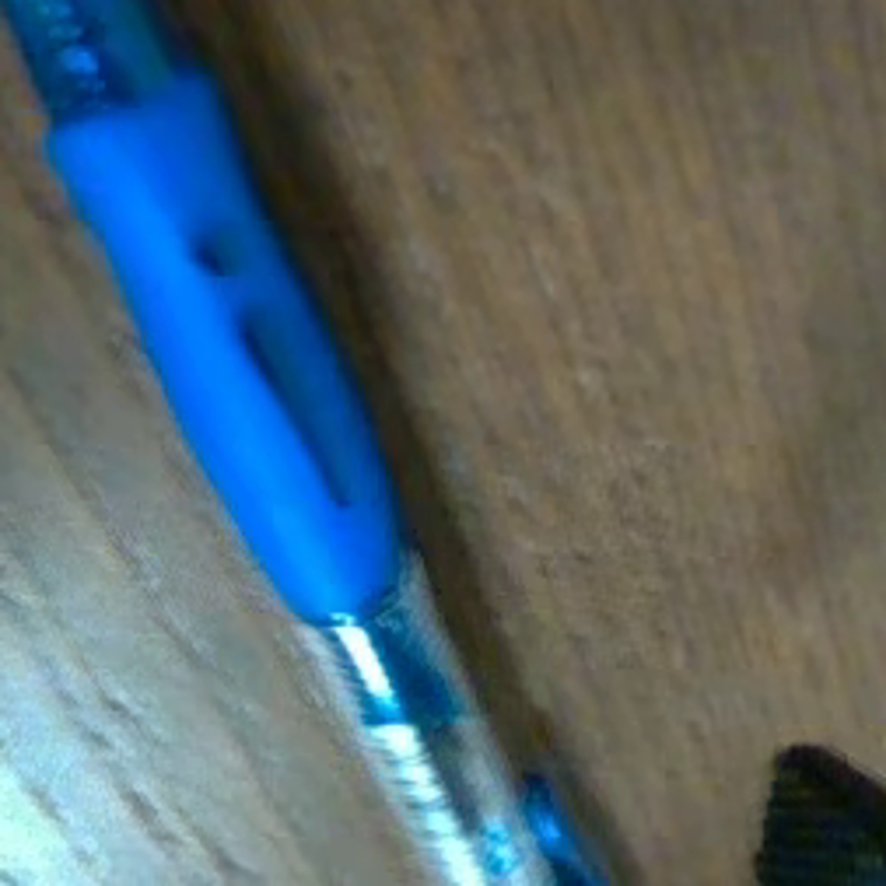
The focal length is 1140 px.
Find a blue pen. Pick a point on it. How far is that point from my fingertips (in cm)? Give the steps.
Where the fingertips would meet: pixel (320, 808), depth ≈ 9.5 cm
Blue pen: pixel (253, 379), depth ≈ 7.7 cm
Ahead = object depth - fingertip depth = 7.7 - 9.5 = -1.8 cm
Right of the fingertips ≈ -0.4 cm
Down from the fingertips ≈ -3.5 cm
Distance = √(ahead² + right² + down²) = √((-1.8)² + (-0.4)² + (-3.5)²) = 4.0 cm
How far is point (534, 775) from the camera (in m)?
0.12
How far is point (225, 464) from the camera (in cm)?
8.0
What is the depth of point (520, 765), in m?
0.11
